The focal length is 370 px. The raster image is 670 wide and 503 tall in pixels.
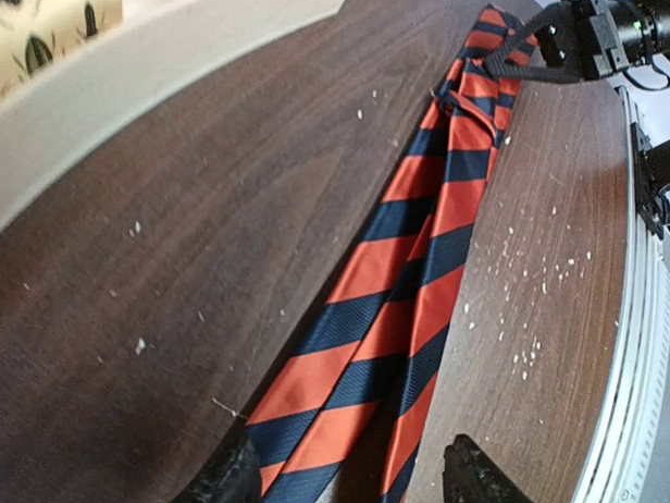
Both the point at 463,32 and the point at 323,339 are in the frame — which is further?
the point at 463,32

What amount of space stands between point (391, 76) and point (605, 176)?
26.6cm

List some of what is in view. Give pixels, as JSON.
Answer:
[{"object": "tie", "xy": [394, 308]}]

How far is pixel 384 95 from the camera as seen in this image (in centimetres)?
20.8

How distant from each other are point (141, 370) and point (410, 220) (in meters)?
0.144

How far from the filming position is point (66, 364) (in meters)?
0.112

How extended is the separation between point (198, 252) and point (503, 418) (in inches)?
7.13

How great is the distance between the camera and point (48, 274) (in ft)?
0.385

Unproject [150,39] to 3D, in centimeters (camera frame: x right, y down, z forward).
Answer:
(-7.2, -8.2, 11.4)

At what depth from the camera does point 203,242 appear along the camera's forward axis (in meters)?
0.146

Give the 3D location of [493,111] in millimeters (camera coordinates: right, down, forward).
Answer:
(116, -104, 240)

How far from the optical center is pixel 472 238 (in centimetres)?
20.2

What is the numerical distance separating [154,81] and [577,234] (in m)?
0.304

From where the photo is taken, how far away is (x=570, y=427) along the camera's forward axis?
196mm

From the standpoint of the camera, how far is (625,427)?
22.2 centimetres

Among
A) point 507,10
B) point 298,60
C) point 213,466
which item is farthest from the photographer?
point 507,10

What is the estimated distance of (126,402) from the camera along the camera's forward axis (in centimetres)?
11.7

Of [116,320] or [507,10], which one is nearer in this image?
[116,320]
